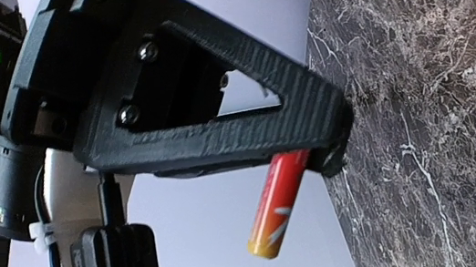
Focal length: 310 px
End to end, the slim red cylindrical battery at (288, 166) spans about 3 cm.
